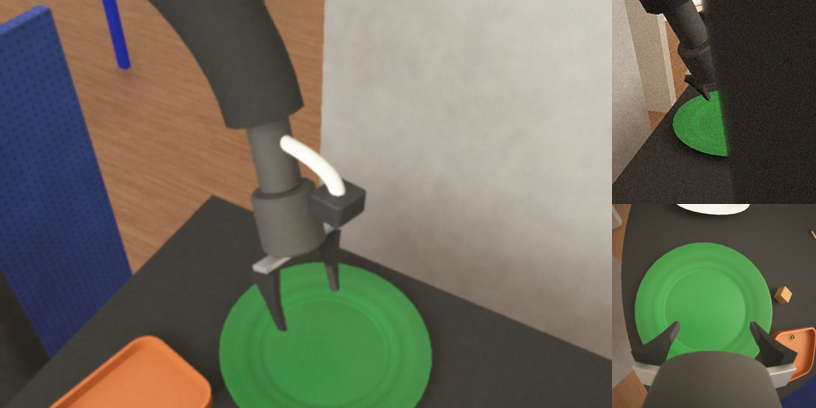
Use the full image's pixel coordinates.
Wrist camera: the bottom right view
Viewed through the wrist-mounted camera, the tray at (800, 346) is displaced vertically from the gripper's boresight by 9.9 centimetres down.
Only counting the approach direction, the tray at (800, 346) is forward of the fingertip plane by 6.3 centimetres.
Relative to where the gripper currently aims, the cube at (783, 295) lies 12.7 centimetres right and 1.6 centimetres up.
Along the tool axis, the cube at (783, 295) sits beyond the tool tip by 8.0 centimetres.
